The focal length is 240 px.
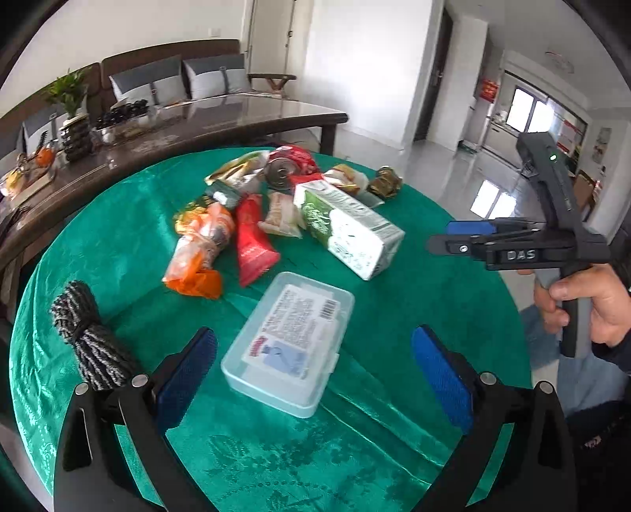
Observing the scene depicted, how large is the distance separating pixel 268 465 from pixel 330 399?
0.06m

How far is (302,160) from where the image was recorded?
0.33 meters

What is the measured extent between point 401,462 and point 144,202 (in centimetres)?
41.6

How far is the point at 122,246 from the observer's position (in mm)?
219

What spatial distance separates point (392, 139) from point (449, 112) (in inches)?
57.58

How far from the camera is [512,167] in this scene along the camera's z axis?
11.924 feet

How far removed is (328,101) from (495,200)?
2.12m

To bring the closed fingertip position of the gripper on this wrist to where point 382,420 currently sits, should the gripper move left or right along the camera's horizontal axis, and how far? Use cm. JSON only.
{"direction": "right", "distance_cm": 4.5}

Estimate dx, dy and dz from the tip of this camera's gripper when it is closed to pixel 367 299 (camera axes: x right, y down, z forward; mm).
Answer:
(47, -3, 80)

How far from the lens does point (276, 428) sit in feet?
0.41

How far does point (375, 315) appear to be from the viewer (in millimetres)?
198

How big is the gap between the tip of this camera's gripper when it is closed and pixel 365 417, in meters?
0.07

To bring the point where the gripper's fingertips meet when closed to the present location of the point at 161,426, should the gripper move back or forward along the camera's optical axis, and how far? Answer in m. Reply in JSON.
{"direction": "back", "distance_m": 0.077}

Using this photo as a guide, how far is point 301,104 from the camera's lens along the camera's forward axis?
2.709ft

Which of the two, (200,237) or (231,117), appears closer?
(200,237)

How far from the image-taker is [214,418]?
12.3 centimetres

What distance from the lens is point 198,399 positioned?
0.428 ft

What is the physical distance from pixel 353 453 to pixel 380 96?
268.3 centimetres

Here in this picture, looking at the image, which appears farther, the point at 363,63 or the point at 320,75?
the point at 320,75

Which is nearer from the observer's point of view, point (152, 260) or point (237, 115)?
point (152, 260)

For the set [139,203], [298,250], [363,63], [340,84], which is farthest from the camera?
[340,84]

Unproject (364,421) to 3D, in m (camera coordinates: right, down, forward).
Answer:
(0.033, 0.103, 0.131)

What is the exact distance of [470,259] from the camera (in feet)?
0.90

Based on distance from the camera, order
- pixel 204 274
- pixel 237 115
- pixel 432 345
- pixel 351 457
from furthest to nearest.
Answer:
1. pixel 237 115
2. pixel 204 274
3. pixel 351 457
4. pixel 432 345

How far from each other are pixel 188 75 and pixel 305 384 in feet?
7.14

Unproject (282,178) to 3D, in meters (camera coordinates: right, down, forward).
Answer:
(-0.046, -0.121, 0.325)

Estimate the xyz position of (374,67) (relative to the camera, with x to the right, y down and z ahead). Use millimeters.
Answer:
(604, -1997, 1805)
